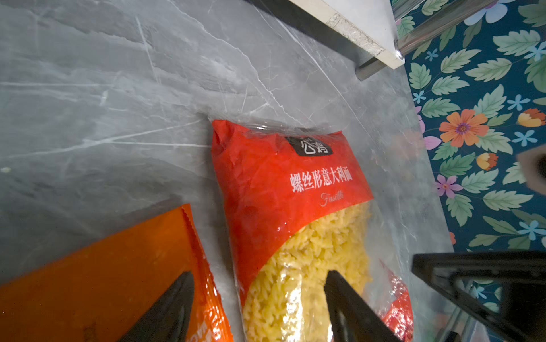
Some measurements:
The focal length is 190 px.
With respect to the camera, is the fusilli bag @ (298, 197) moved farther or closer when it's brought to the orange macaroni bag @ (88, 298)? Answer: closer
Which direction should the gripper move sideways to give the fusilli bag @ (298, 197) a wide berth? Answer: left
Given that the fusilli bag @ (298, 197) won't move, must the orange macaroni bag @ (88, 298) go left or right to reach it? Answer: right
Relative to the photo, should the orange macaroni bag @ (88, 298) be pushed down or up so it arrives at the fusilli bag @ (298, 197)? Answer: up
